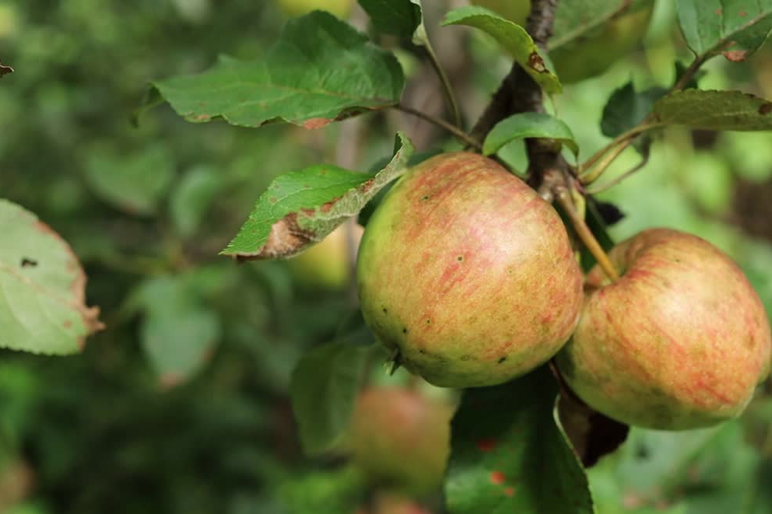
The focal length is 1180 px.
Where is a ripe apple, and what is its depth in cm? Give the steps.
Location: (468, 274)
Edge pixels: (412, 170), (523, 374)
Apparent size = sqrt((523 - 412)^2 + (374 - 170)^2) = 232 px
True size: about 6.4 cm
Distance = focal length * true size / apparent size = 1180 * 6.4 / 232 = 32.6 cm
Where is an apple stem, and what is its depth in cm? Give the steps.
Location: (586, 233)
Edge pixels: (557, 188), (615, 281)
Apparent size = sqrt((615 - 557)^2 + (281 - 188)^2) = 110 px
True size: about 3.4 cm
Distance = focal length * true size / apparent size = 1180 * 3.4 / 110 = 36.5 cm
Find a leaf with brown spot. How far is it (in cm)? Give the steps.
Location: (292, 78)
Edge pixels: (145, 103), (398, 63)
Apparent size = sqrt((398 - 145)^2 + (103 - 63)^2) = 256 px
True size: about 8.1 cm
Distance = focal length * true size / apparent size = 1180 * 8.1 / 256 = 37.3 cm
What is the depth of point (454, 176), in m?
0.34
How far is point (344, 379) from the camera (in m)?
0.42
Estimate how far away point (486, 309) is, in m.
0.32
